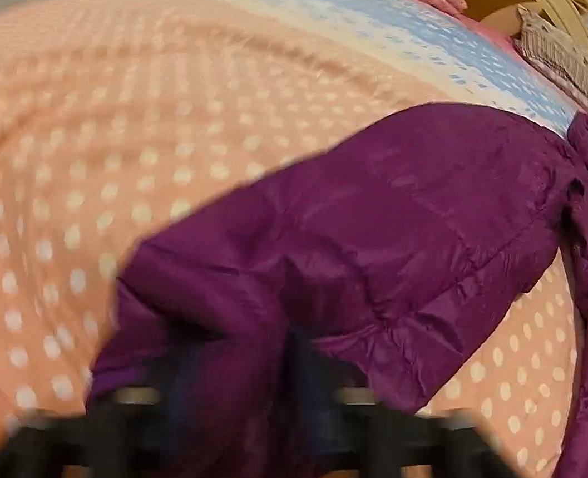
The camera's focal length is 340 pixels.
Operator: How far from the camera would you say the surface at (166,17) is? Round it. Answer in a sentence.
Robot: The surface at (166,17) sits about 0.29 m away.
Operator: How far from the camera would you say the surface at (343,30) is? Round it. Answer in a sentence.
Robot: The surface at (343,30) sits about 0.40 m away.
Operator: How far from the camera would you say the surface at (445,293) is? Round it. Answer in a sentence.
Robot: The surface at (445,293) sits about 0.15 m away.
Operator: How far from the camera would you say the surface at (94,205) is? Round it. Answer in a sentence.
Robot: The surface at (94,205) sits about 0.13 m away.
